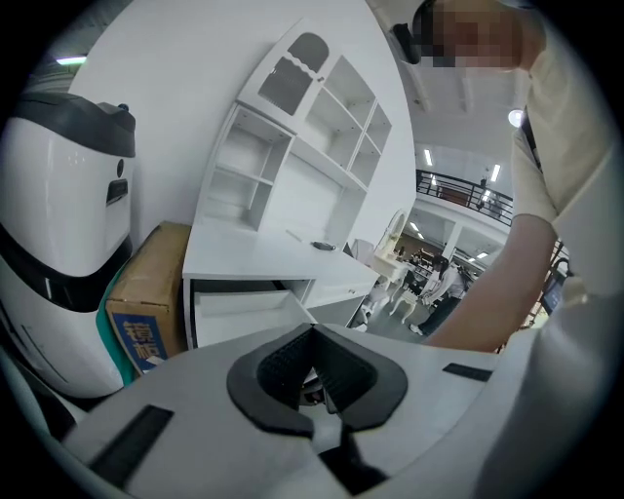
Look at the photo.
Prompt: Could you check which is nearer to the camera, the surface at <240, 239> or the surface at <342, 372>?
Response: The surface at <342, 372>.

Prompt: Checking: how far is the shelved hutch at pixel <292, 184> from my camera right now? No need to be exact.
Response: Roughly 942mm.

